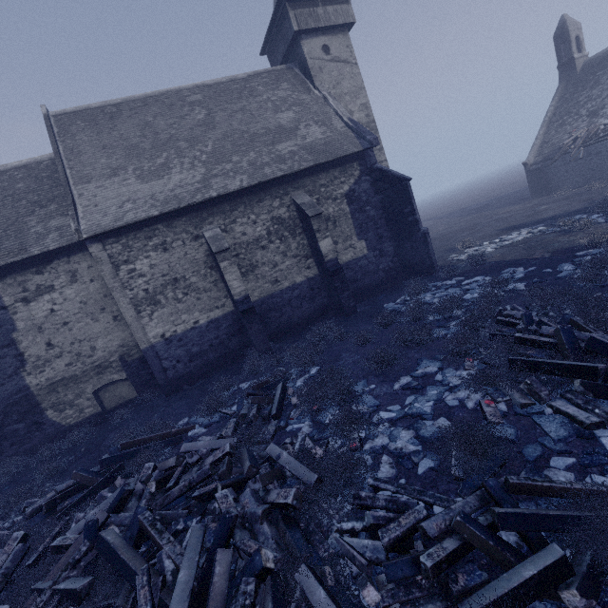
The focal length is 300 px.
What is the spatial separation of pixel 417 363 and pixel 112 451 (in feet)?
27.6

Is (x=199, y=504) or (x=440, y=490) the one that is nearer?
(x=440, y=490)

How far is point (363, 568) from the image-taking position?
355 cm

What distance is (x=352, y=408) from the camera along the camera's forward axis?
6418 mm

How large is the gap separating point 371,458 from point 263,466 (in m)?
1.94

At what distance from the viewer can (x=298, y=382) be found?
9.12 metres

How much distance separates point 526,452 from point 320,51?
19.8m

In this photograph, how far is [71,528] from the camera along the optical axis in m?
5.66

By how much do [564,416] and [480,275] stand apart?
359 inches

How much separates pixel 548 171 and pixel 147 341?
3195 centimetres

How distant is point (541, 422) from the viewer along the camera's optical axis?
15.2 ft

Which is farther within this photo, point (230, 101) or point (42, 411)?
point (230, 101)

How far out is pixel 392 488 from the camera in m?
4.45

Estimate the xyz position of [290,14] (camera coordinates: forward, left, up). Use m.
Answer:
(15.21, 0.69, 14.47)

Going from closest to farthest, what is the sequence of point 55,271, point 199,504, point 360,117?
1. point 199,504
2. point 55,271
3. point 360,117

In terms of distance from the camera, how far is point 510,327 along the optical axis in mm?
7168

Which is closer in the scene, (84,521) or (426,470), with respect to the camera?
(426,470)

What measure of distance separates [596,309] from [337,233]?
10.2 metres

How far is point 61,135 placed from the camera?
13.3m

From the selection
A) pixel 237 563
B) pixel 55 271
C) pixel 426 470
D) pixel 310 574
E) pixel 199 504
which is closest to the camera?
pixel 310 574

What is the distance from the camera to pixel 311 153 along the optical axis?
14.1 meters

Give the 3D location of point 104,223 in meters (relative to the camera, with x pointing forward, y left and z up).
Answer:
(11.41, 7.51, 3.01)

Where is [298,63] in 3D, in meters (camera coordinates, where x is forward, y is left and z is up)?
(16.83, 0.29, 13.33)
